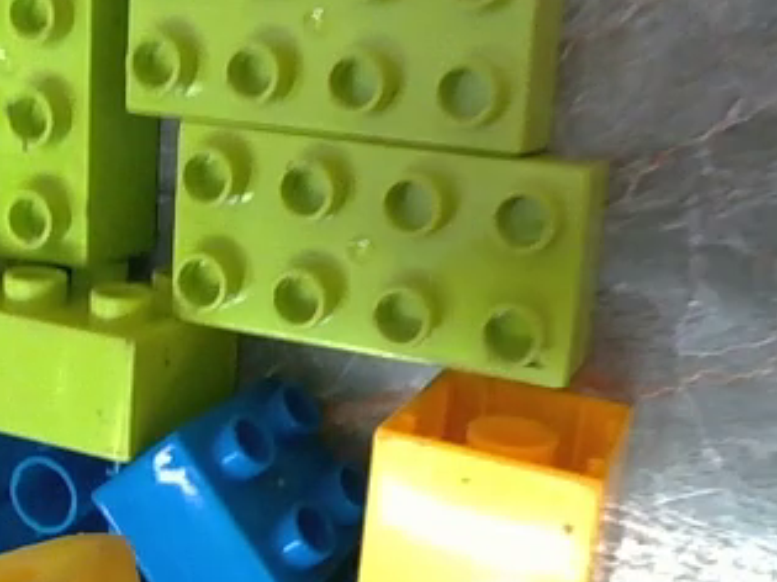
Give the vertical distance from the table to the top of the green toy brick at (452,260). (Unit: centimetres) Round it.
approx. 2 cm
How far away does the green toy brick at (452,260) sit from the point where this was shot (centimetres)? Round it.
approx. 14 cm
